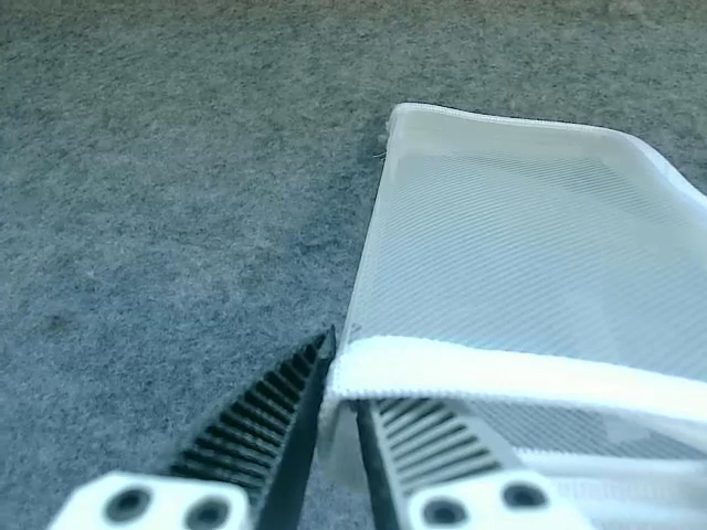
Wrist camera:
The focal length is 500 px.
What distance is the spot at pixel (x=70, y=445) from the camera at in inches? ~8.3in.
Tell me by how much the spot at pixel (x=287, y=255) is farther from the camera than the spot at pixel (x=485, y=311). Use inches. ~1.6in.
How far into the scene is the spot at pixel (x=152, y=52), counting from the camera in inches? ~14.6in.
